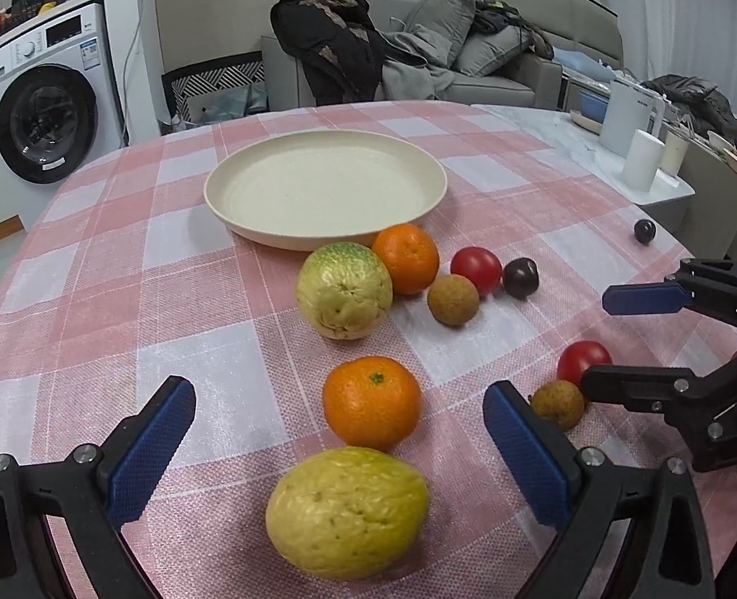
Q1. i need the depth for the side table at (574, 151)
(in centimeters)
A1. The side table at (574, 151) sits about 81.8 cm away.

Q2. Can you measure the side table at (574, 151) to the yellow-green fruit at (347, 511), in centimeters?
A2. ~106.4 cm

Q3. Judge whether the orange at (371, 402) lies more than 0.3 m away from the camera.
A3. No.

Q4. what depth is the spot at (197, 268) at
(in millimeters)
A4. The spot at (197, 268) sits about 251 mm away.

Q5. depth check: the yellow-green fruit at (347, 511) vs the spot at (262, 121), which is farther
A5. That's the spot at (262, 121).

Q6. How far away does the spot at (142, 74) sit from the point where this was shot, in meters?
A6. Approximately 0.908 m.

